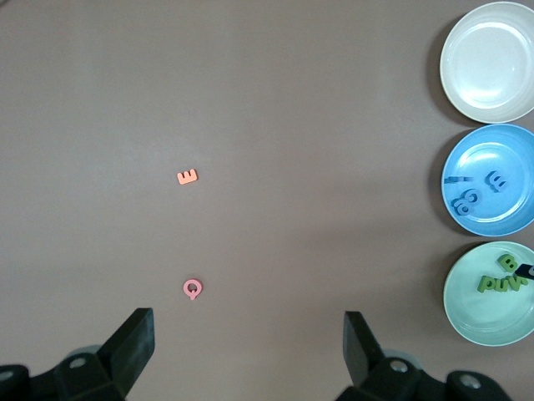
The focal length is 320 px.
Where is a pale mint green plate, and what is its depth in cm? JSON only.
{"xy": [492, 317], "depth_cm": 61.0}
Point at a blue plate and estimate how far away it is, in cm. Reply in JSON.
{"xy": [488, 170], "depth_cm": 57.9}
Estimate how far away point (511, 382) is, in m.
0.629
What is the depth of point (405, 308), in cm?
61.0
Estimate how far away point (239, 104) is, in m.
0.566
